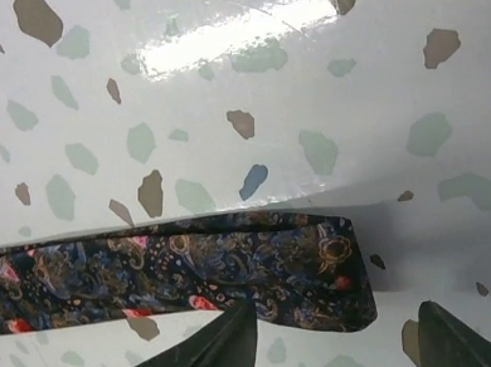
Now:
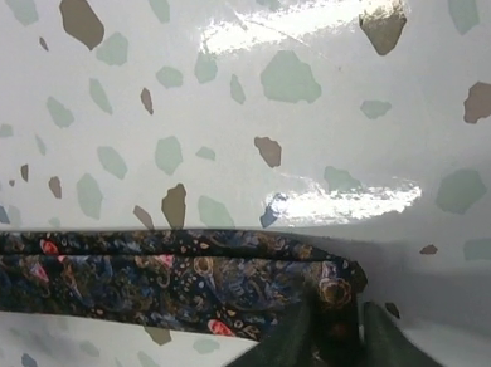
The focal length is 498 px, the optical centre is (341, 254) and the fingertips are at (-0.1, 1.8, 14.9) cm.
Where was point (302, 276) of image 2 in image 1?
[294, 242]
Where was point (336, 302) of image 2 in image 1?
[338, 257]
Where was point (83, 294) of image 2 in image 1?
[57, 287]
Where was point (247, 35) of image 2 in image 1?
[210, 12]
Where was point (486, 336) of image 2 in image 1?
[467, 271]
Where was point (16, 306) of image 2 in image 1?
out of view
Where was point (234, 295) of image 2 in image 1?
[215, 270]
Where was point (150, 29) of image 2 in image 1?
[111, 18]
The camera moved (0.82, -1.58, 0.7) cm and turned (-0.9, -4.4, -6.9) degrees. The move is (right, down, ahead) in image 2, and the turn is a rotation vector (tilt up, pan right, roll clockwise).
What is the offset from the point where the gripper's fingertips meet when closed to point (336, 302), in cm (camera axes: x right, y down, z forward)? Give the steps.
Same point in image 1: (338, 257)
Lens distortion: small
With the camera's turn undone = (338, 257) rotated by (0.9, 4.4, 6.9) degrees = (376, 251)
Shift in y = 251 - 302 = -51 px
Pixels from centre = 251 - 254 = -3 px
Depth = (focal length × move down - pixels from centre × move ahead) / shift = (498 × (-1.58) - (-3) × 0.7) / (-51) = (-786.84 - (-2.1)) / (-51) = -784.74 / (-51) = 15.4 cm
Right of the camera = (x - centre x) × depth / focal length = (336 - 341) × 15.4 / 498 = -0.2 cm
Down from the camera = (y - centre y) × depth / focal length = (302 - 254) × 15.4 / 498 = 1.5 cm
Offset = (right, down, depth) - fingertips = (-0.2, 1.5, 15.4) - (-0.1, 1.8, 14.9) = (-0.1, -0.3, 0.5) cm
Would the fingertips close on that exact spot? maybe
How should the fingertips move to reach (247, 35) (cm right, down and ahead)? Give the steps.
Same point in image 1: (210, 12)
Lens distortion: small
With the camera's turn undone = (210, 12) rotated by (0.9, 4.4, 6.9) degrees = (279, -6)
Shift in y = -6 - 35 = -41 px
Pixels from centre = -6 - 254 = -260 px
Depth = (focal length × move down - pixels from centre × move ahead) / shift = (498 × (-1.58) - (-260) × 0.7) / (-41) = (-786.84 - (-182)) / (-41) = -604.84 / (-41) = 14.8 cm
Right of the camera = (x - centre x) × depth / focal length = (247 - 341) × 14.8 / 498 = -2.8 cm
Down from the camera = (y - centre y) × depth / focal length = (35 - 254) × 14.8 / 498 = -6.5 cm
Offset = (right, down, depth) - fingertips = (-2.8, -6.5, 14.8) - (-0.1, 1.8, 14.9) = (-2.7, -8.3, -0.1) cm
Would the fingertips close on that exact spot? no
